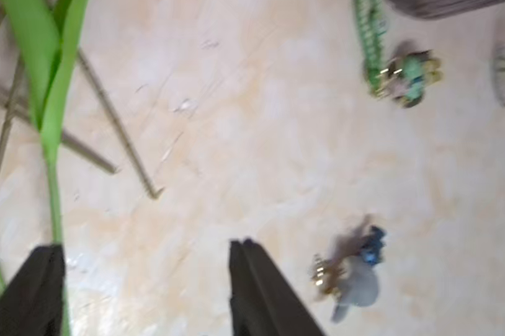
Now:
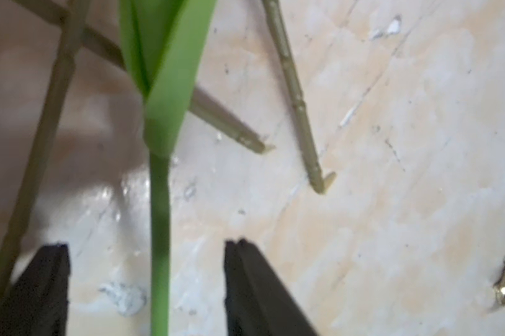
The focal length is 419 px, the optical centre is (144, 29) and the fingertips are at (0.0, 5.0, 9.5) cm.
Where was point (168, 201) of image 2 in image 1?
[59, 199]
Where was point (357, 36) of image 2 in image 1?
[163, 111]
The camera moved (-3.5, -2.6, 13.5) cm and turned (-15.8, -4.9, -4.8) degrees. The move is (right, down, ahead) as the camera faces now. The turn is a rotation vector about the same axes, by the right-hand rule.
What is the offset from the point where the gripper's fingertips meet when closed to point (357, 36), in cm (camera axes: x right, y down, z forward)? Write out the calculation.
Match in image 1: (163, 111)
Lens distortion: small
Without the rotation = (163, 111) rotated by (15.8, 4.9, 4.8) degrees = (197, -3)
Parallax in x = 197 - 357 = -160 px
Pixels from centre = 197 - 144 = 53 px
Depth = (focal length * move right - pixels from centre * move ahead) / parallax = (419 * (-3.5) - 53 * 13.5) / (-160) = (-1466.5 - 715.5) / (-160) = -2182 / (-160) = 13.6 cm
Right of the camera = (x - centre x) * depth / focal length = (357 - 144) * 13.6 / 419 = 6.9 cm
Down from the camera = (y - centre y) * depth / focal length = (36 - 29) * 13.6 / 419 = 0.2 cm
From the fingertips = (right, down, depth) - fingertips = (6.9, 0.2, 13.6) - (0.0, 5.0, 9.5) = (6.9, -4.8, 4.1) cm
Would the fingertips close on that exact spot? no
